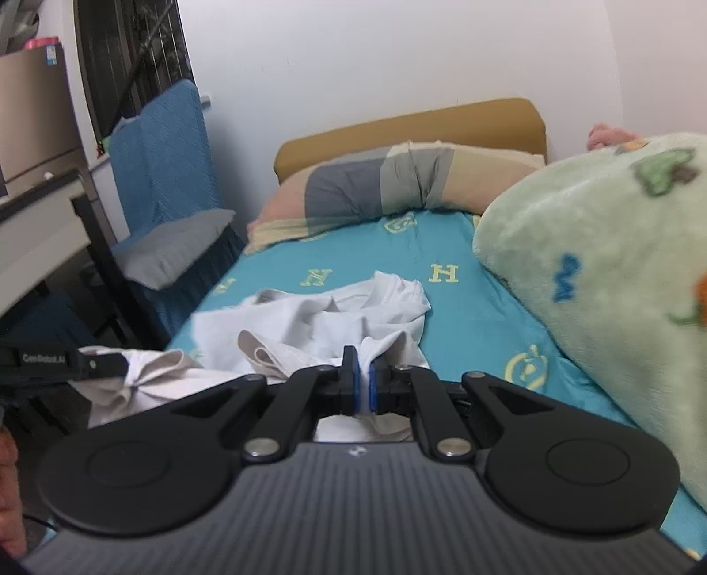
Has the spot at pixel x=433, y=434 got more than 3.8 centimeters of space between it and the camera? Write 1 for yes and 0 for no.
1
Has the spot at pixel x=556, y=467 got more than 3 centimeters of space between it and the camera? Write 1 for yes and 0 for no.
1
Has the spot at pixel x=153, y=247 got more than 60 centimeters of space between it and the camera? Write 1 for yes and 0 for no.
1
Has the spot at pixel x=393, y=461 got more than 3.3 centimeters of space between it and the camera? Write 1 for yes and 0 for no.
1
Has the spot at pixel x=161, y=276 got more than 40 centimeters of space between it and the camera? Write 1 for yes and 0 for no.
1
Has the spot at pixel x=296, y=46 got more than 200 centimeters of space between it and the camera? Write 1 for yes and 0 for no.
0
